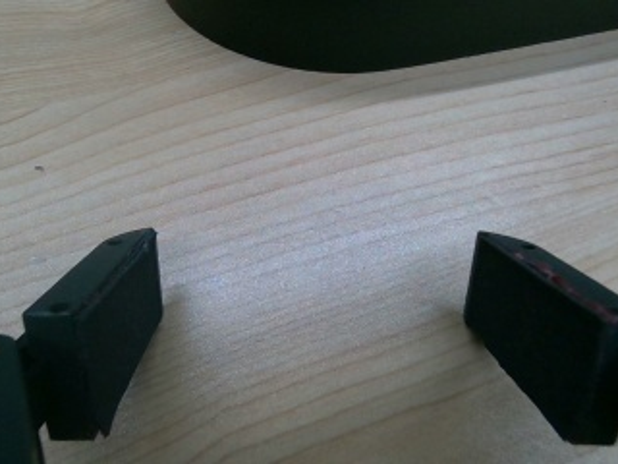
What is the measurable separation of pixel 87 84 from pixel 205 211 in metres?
0.068

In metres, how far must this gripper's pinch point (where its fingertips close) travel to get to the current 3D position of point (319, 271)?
0.004

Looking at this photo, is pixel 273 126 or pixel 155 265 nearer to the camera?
pixel 155 265

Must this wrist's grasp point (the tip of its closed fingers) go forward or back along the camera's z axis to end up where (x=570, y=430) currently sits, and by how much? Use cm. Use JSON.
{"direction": "back", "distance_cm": 4.4}

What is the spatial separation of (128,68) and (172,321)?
95 millimetres

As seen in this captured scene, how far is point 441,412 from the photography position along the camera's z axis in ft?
0.332

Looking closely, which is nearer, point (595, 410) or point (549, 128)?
point (595, 410)

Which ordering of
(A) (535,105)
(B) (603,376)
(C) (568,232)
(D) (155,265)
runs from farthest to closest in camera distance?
(A) (535,105) → (C) (568,232) → (D) (155,265) → (B) (603,376)

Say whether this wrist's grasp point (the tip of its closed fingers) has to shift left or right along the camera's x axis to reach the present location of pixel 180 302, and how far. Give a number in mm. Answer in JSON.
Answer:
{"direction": "left", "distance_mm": 34}

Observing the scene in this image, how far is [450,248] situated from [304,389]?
57 millimetres

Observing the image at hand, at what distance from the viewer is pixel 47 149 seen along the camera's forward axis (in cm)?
12.6

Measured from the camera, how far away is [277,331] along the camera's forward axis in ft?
0.349

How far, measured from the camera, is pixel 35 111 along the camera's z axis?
0.434ft

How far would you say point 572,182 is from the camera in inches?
5.38

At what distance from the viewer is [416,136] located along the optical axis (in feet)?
0.460

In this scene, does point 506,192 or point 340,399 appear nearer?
point 340,399

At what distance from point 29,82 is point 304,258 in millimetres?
115

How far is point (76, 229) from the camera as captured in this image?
0.374 feet

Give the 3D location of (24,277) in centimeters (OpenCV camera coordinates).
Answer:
(-7.7, 1.2, 10.6)

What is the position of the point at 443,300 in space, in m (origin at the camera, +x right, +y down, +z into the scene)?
(0.035, 0.018, 0.114)

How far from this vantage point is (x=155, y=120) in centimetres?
13.5

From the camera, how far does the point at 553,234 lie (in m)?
0.127

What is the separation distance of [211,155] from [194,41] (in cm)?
5.4

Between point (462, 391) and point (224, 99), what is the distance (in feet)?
0.369

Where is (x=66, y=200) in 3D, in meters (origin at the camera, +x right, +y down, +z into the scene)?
(-0.072, -0.009, 0.118)

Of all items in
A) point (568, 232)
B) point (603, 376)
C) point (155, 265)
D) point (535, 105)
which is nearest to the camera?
point (603, 376)

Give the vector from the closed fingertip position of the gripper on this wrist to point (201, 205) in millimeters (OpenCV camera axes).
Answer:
(-32, -15, 7)
